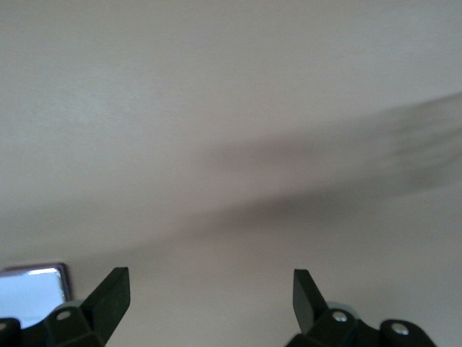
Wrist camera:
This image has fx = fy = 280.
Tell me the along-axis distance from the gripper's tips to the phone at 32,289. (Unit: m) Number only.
0.142

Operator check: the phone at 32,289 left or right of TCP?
left

